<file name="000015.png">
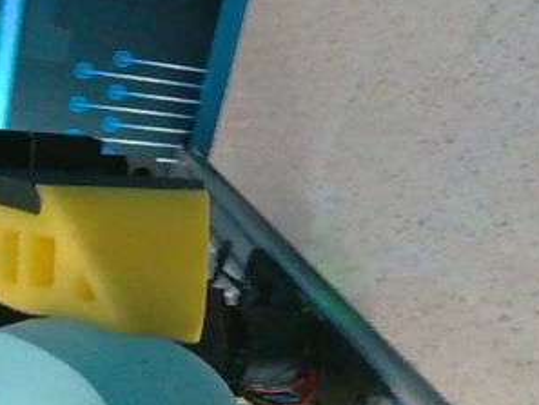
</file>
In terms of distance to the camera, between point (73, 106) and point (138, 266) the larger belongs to point (73, 106).
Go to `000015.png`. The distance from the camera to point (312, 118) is 23.2 inches.
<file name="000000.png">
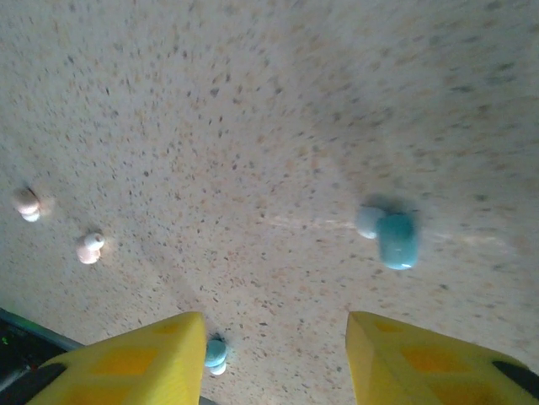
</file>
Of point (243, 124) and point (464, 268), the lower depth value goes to point (464, 268).
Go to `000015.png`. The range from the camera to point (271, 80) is 25.5 inches.
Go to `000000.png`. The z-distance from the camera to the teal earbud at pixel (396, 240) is 4.7 inches.
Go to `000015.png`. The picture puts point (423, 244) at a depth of 18.5 inches.
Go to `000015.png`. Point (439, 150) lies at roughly 18.2 inches from the camera.
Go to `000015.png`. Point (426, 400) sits 18.2 inches from the camera.
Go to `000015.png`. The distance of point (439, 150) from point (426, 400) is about 6.4 inches.
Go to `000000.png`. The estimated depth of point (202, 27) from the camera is 5.4 inches.
